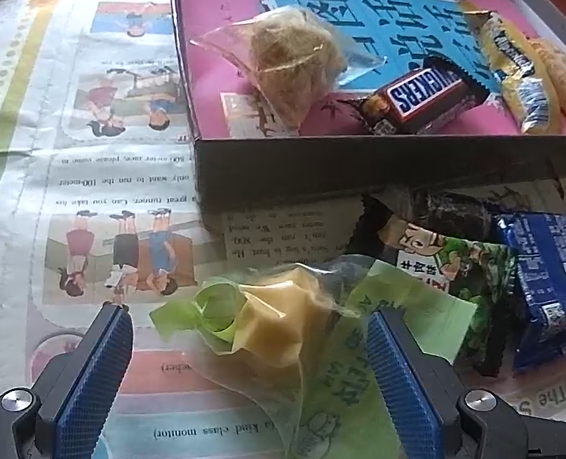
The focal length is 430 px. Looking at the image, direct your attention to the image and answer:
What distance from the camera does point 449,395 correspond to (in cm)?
7.9

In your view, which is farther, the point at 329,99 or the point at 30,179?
the point at 329,99

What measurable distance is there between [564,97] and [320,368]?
9.29 inches

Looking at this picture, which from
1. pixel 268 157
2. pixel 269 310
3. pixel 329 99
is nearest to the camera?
pixel 269 310

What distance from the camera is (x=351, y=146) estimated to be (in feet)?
0.50

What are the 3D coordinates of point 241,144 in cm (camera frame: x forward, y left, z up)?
(14.0, 1.4, 2.8)

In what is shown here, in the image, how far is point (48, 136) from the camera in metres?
0.18

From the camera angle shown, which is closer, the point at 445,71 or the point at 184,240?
the point at 184,240

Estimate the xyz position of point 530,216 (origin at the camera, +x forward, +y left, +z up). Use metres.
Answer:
(0.171, -0.111, 0.004)

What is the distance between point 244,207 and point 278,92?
0.05 metres

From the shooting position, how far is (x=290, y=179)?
0.535 ft

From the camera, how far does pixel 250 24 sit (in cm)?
17.6

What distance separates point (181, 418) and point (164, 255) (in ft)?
0.20

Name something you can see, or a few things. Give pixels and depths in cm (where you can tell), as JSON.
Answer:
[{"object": "crinkly green-and-clear packet", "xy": [284, 331]}, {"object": "tray", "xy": [424, 170], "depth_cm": 17.8}]

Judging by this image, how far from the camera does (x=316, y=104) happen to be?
0.20m

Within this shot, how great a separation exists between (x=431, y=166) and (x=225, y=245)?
9.3 centimetres

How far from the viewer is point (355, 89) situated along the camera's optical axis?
0.21m

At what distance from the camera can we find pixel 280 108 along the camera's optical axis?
177mm
